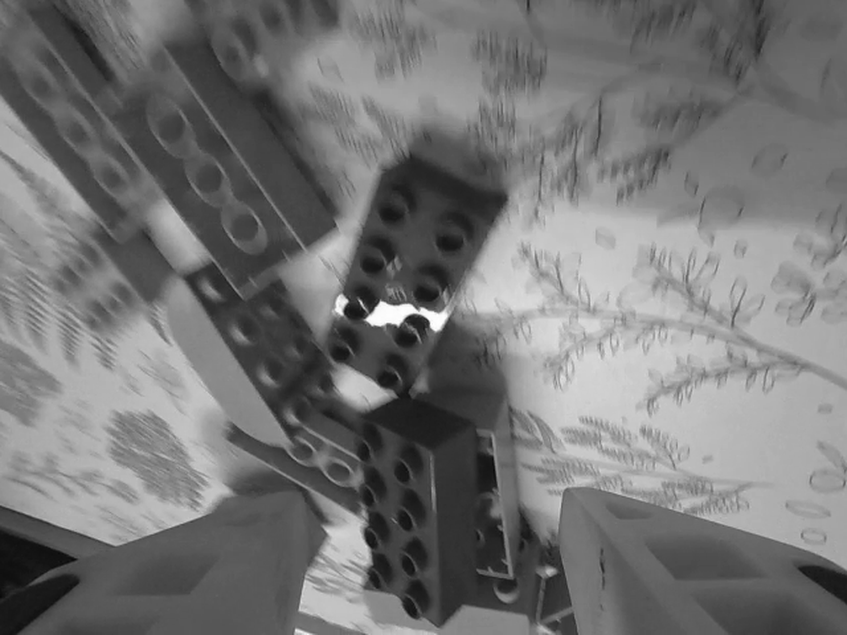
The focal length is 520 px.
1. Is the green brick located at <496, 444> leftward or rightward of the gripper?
Right.
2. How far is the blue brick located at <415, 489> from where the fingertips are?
Roughly 0.055 metres.
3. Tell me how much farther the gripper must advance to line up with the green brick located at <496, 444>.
Roughly 0.053 metres.
